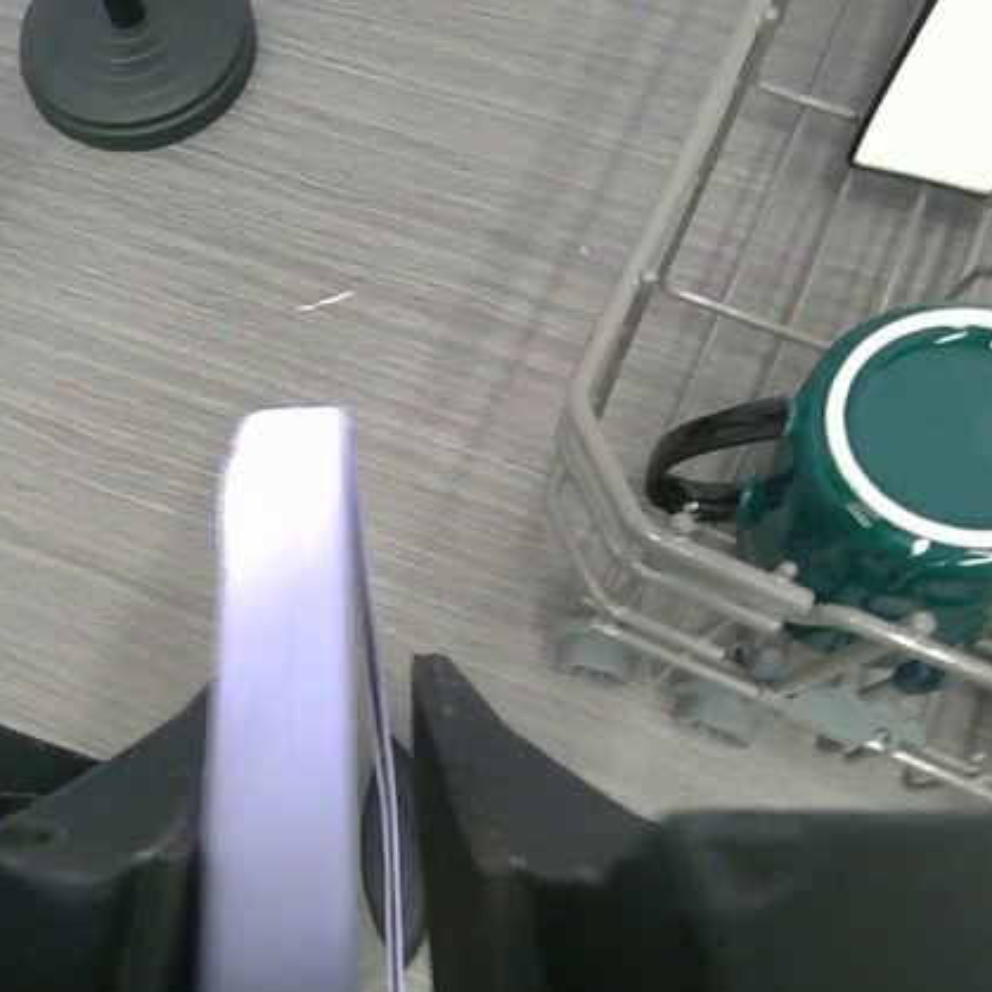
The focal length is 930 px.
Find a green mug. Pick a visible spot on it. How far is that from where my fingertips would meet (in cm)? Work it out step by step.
Where the fingertips would meet: at (343, 679), depth: about 14.9 cm
Green mug: at (938, 474), depth: about 23.5 cm
Ahead = object depth - fingertip depth = 23.5 - 14.9 = 8.6 cm
Right of the fingertips: about 15.0 cm
Down from the fingertips: about -4.2 cm
Total distance = sqrt(ahead^2 + right^2 + down^2) = sqrt(8.6^2 + 15.0^2 + (-4.2)^2) = 17.8 cm
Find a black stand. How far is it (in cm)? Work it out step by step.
Pixel: (124, 72)
Edge pixels: (24, 75), (247, 75)
Apparent size = 247 - 24 = 223 px
Real size: about 10.3 cm
Distance = focal length * real size / apparent size = 930 * 10.3 / 223 = 43.0 cm
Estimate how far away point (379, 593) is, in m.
0.364
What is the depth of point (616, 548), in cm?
22.3
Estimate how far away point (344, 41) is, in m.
0.432
